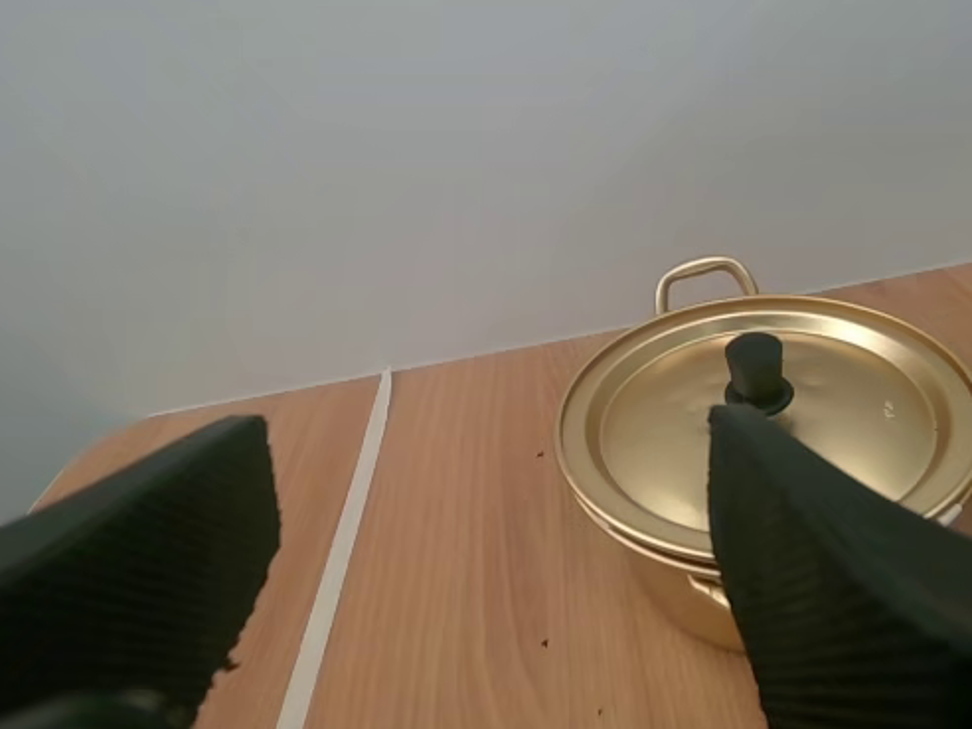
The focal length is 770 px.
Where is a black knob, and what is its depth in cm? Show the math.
Pixel: (751, 368)
Opposite edges: (729, 376), (783, 376)
Apparent size = 783 - 729 = 54 px
Physical size ~ 2.1 cm
Depth = focal length * physical size / apparent size = 770 * 2.1 / 54 = 29.9 cm
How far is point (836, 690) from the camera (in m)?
0.073
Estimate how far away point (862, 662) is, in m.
0.068
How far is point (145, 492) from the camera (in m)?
0.086
